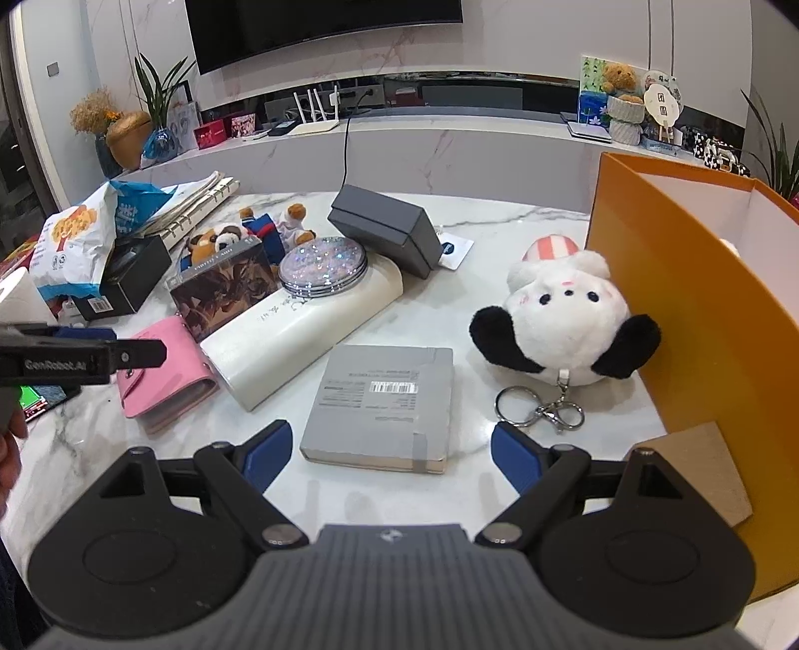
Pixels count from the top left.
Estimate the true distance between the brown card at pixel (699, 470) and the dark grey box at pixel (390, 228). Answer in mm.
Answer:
I get 245mm.
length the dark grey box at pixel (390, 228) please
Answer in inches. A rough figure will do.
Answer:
About 4in, I think.
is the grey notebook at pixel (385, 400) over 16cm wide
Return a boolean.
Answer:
False
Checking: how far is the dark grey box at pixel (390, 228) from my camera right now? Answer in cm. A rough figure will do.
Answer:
Close to 26cm.
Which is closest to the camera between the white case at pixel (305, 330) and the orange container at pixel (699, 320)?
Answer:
That would be the orange container.
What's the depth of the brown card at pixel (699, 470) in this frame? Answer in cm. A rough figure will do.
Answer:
12cm from the camera.
